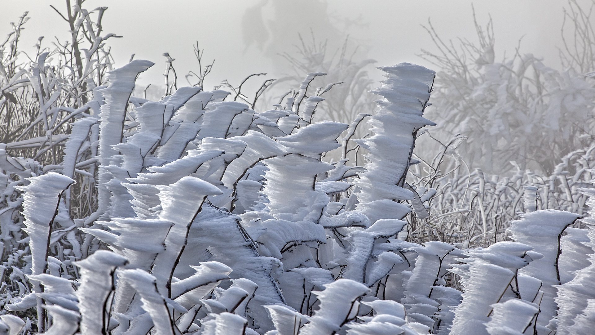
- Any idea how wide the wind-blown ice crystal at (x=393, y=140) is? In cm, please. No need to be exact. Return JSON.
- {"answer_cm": 12}
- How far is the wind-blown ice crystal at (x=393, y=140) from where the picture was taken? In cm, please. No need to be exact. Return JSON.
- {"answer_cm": 116}
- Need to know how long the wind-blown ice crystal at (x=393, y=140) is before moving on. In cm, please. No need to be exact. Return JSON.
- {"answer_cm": 35}
